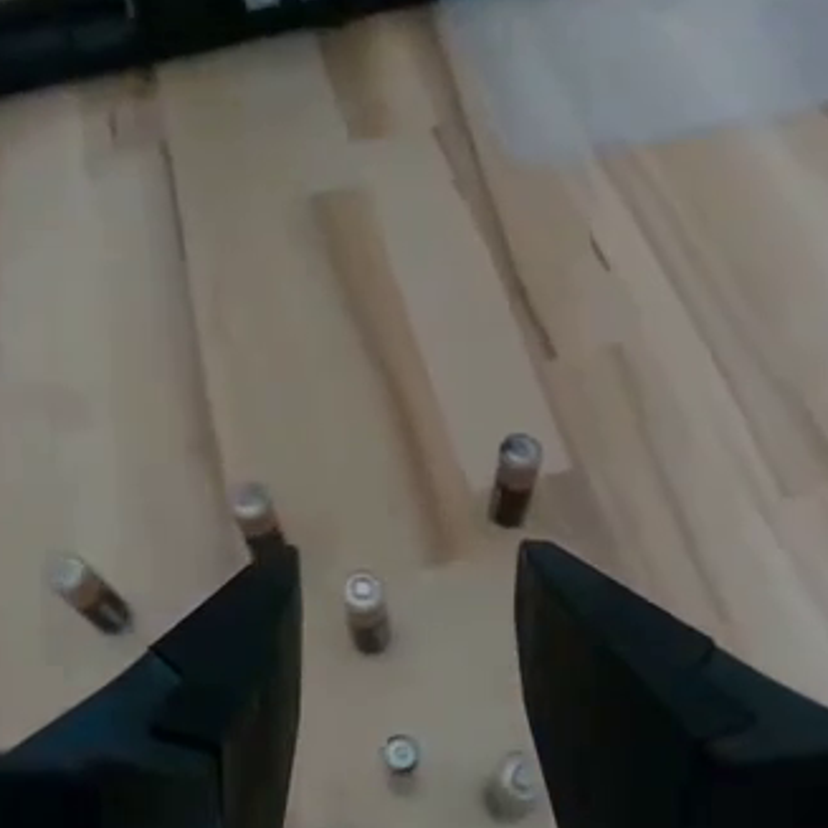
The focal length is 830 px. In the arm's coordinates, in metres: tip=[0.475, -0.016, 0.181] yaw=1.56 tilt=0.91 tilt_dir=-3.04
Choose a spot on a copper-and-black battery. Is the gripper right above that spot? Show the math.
Copper-and-black battery: pixel (251, 500)
Where the gripper would land: (423, 792)
Error right in the picture ≈ -0.050 m
Error up in the picture ≈ 0.083 m
Picture right, in the arm's axes = (cos(yaw), sin(yaw)) = (cos(1.56), sin(1.56)) = (0.011, 1.000)
Picture up, in the arm's axes = (-sin(yaw), cos(yaw)) = (-1.000, 0.011)
Move = error right · picture right + error up · picture up = -0.050 · (0.011, 1.000) + 0.083 · (-1.000, 0.011) = (-0.084, -0.049) m
Goal = tip + move = (0.475, -0.016) + (-0.084, -0.049) = (0.391, -0.065) m
Distance to move = √((-0.084)² + (-0.049)²) = 0.097 m
Lined up (within 0.02 m)? 0.097 ≥ 0.02, so no
